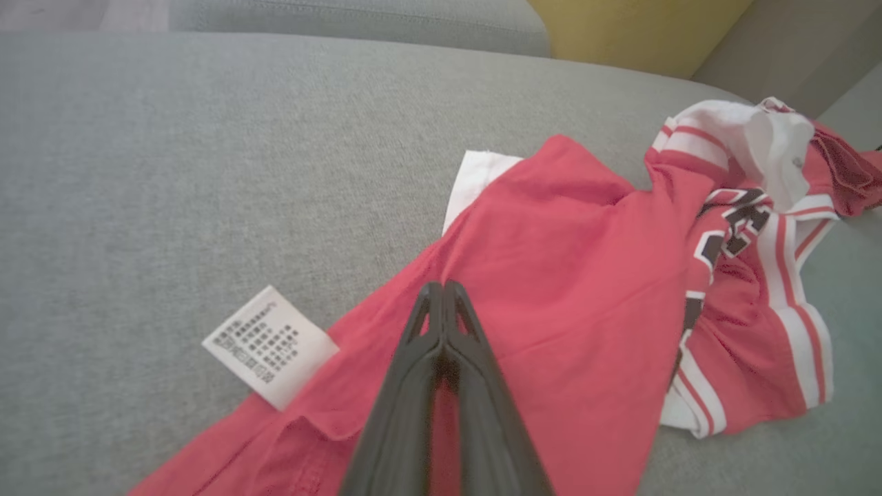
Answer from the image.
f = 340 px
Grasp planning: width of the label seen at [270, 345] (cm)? 3.1 centimeters.
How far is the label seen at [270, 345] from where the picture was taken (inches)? 4.1 inches.
